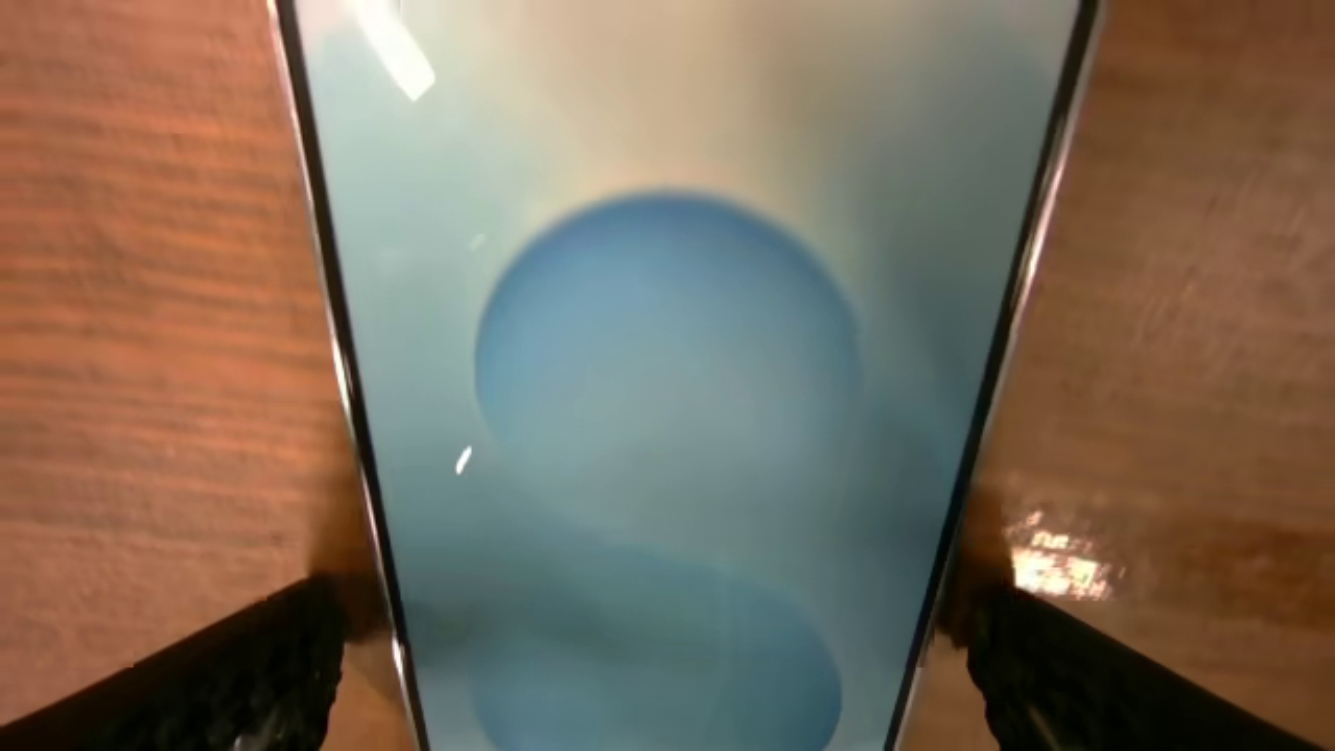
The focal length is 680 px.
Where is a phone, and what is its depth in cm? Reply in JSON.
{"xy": [678, 209], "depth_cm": 7.0}
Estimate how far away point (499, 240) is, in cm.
7.1
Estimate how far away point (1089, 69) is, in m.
0.064
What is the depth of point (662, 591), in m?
0.091
